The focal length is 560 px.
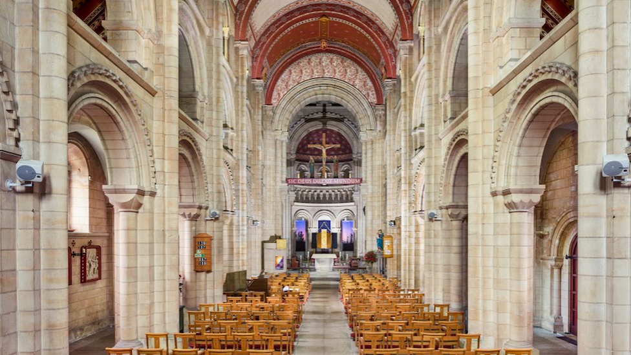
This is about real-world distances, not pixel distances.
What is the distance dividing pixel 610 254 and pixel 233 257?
18.4m

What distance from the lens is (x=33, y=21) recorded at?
25.3 feet

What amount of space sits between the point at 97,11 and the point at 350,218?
138 ft

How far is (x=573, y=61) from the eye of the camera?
8.84 m

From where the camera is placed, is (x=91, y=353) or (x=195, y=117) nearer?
(x=91, y=353)

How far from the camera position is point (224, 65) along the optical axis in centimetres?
2272

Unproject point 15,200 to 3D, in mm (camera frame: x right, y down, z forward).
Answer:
(-4018, 303, 7430)

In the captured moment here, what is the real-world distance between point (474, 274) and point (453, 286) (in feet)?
16.7

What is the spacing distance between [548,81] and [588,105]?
232 cm

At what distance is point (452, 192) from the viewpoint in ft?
57.1

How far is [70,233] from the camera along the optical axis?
15.0m

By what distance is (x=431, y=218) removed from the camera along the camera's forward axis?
1862cm

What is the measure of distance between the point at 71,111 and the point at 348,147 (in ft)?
150

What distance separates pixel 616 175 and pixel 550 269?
1036 cm

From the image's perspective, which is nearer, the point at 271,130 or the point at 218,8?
the point at 218,8

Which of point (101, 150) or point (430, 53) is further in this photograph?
point (430, 53)

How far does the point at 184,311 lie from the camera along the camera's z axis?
1802cm

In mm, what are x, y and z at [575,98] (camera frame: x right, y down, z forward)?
(4254, -1293, 9102)

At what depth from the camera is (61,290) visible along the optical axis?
7.93 metres

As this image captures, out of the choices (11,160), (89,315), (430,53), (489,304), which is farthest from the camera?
(430,53)

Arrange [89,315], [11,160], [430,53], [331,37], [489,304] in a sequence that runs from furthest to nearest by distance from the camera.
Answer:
[331,37] → [430,53] → [89,315] → [489,304] → [11,160]

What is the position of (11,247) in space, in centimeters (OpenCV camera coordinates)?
(-403, 93, 735)

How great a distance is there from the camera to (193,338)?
38.1ft
